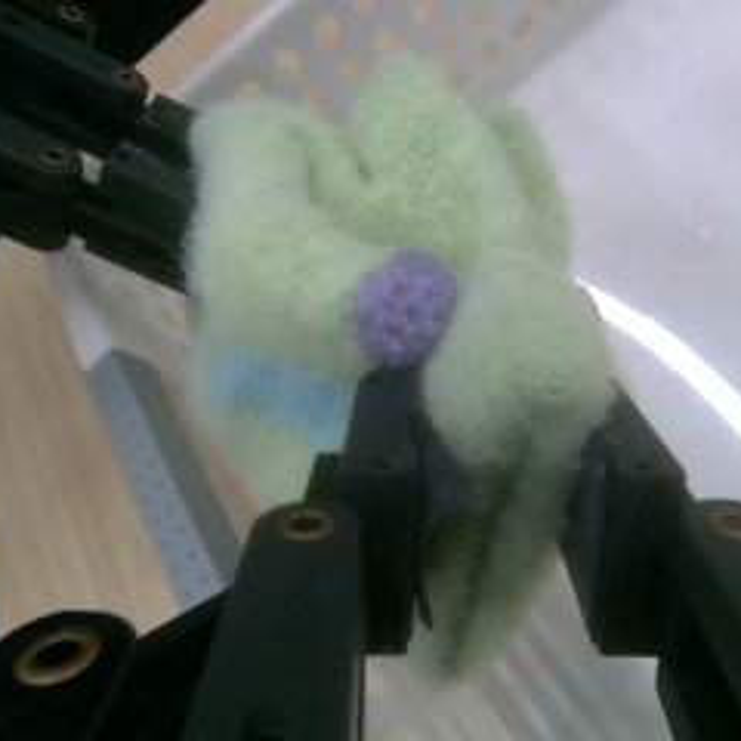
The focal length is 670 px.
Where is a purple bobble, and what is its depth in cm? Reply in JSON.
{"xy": [409, 291], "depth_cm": 9.6}
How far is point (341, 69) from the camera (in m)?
0.21
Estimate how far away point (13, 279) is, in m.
0.33
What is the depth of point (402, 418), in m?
0.08
